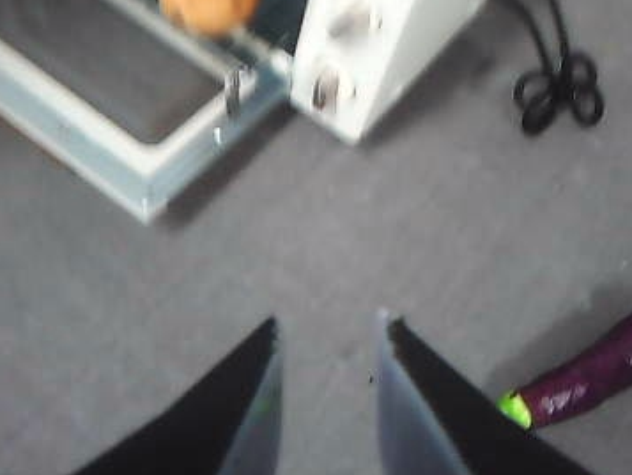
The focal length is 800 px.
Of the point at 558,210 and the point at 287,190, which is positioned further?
the point at 558,210

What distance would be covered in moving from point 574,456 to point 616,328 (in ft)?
0.310

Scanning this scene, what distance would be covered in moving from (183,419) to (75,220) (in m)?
0.491

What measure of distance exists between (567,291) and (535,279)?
26mm

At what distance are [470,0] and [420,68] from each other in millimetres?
66

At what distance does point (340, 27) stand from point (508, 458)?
431 mm

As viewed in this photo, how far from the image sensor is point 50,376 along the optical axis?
511 millimetres

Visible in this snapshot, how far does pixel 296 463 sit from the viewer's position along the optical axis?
0.516 meters

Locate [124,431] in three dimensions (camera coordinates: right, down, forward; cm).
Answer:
(-11.7, 11.9, 50.5)

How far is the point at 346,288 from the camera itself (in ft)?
1.890

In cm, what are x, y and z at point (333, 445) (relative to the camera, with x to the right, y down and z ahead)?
(1.2, 13.4, 52.5)

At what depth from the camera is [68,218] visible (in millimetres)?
560

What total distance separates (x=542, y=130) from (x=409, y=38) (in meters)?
0.210

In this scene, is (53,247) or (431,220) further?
(431,220)

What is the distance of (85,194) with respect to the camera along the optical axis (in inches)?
22.51

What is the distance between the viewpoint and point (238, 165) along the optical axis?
605mm

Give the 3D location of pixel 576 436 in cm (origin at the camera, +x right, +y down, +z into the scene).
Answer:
(18.0, 13.7, 55.9)

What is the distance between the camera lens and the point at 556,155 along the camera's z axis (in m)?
0.667

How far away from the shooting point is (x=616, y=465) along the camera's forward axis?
1.824 ft

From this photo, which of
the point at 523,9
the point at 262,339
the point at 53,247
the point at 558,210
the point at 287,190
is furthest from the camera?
the point at 523,9

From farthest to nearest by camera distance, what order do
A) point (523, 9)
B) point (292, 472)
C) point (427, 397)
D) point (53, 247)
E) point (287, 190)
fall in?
point (523, 9) → point (287, 190) → point (53, 247) → point (292, 472) → point (427, 397)

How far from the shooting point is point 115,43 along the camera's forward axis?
633mm
